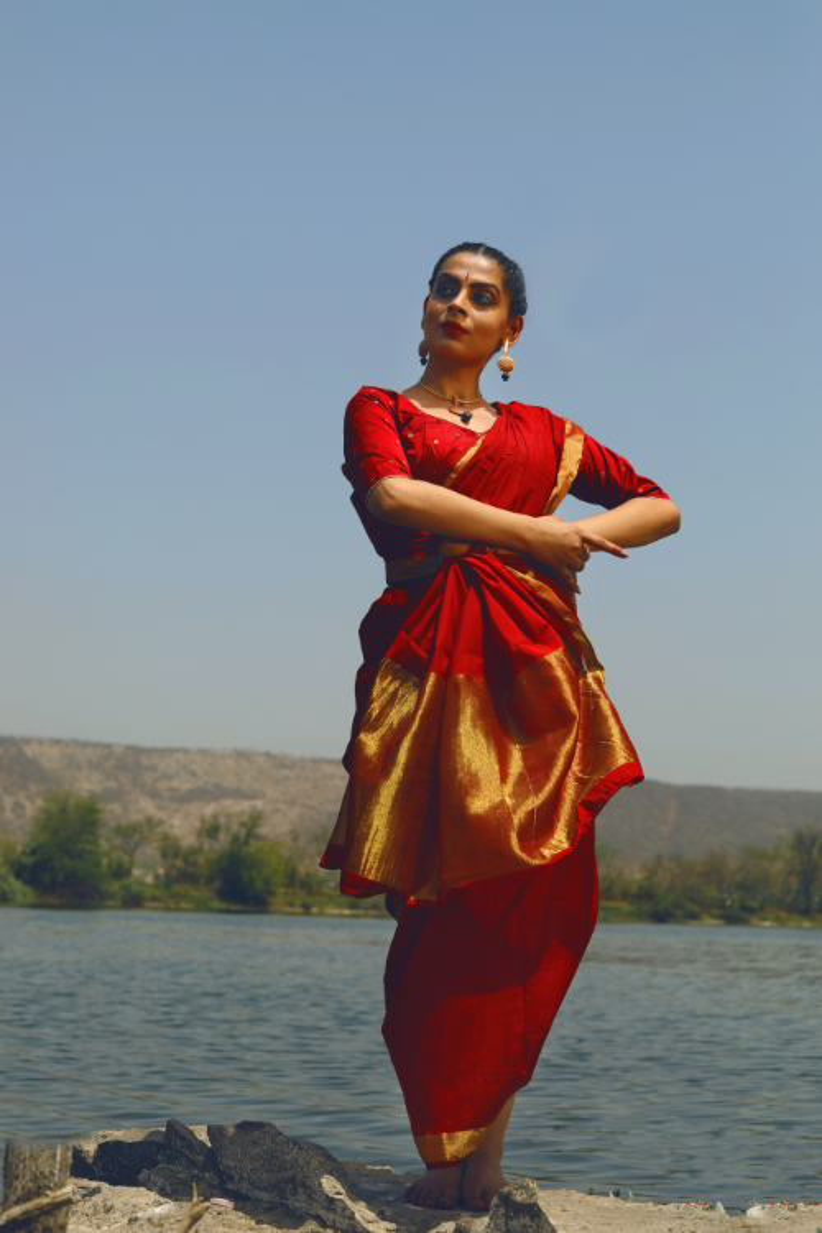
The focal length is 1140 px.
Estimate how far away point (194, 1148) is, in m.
3.545
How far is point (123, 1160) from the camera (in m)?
3.609
